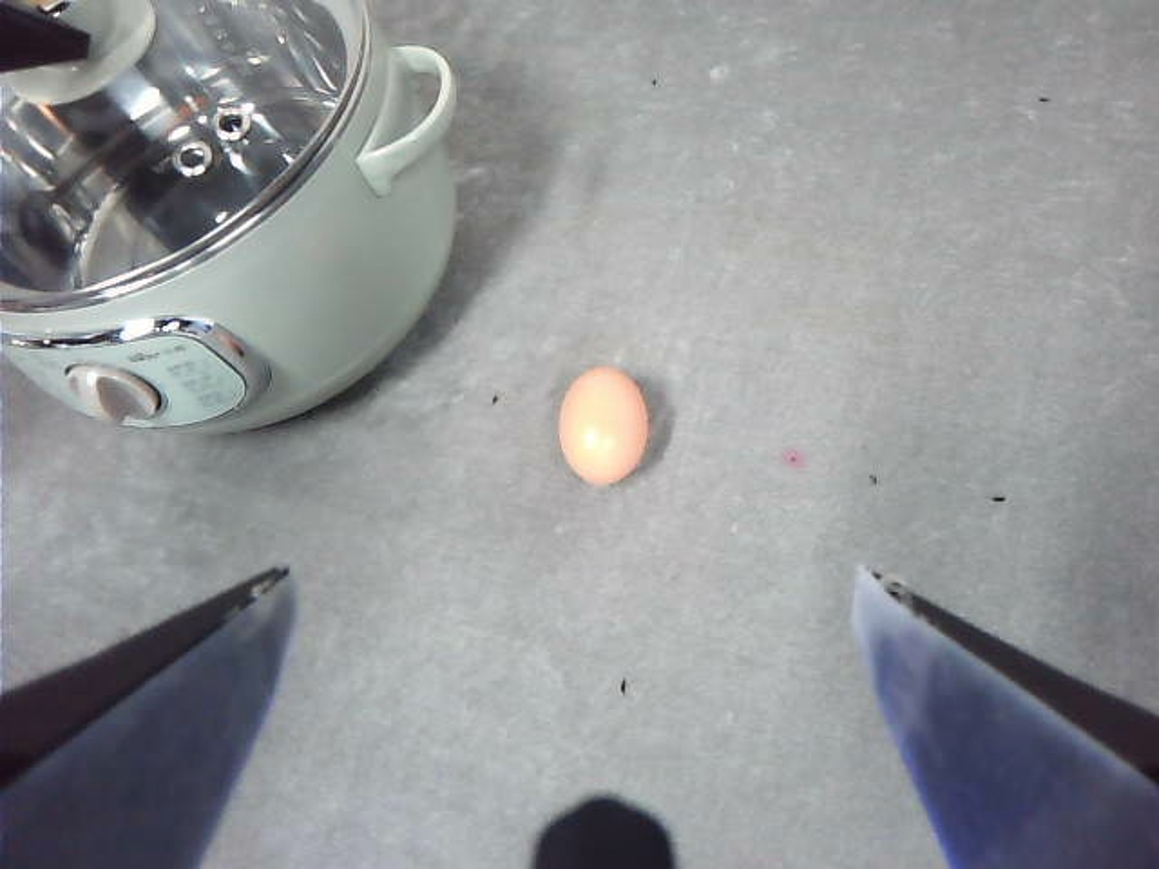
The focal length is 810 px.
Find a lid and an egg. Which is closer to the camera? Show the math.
Lid: at (147, 149), depth ≈ 44.3 cm
Egg: at (602, 411), depth ≈ 37.5 cm
Compare the depths: 37.5 < 44.3
Closer: egg
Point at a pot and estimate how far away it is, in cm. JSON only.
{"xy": [227, 190], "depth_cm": 45.5}
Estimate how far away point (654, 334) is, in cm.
43.2
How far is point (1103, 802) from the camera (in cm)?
8.2
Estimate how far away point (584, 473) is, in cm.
38.0
